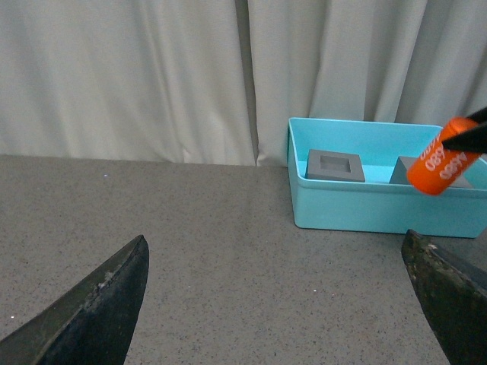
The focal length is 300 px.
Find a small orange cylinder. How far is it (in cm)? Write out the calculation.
Location: (438, 165)
Edge pixels: (432, 141), (462, 171)
Apparent size = sqrt((462 - 432)**2 + (171 - 141)**2) = 42 px
Physical size ~ 4.4 cm
Distance from the camera = focal length * physical size / apparent size = 300 * 4.4 / 42 = 31.4 cm
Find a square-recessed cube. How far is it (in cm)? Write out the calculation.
Location: (327, 165)
Edge pixels: (307, 164), (361, 167)
Apparent size = sqrt((361 - 307)**2 + (167 - 164)**2) = 54 px
Physical size ~ 9.1 cm
Distance from the camera = focal length * physical size / apparent size = 300 * 9.1 / 54 = 50.6 cm
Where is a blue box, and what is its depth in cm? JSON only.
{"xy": [373, 205], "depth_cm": 46.2}
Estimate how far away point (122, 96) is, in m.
0.601
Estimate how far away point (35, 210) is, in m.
0.528
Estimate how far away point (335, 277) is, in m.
0.425
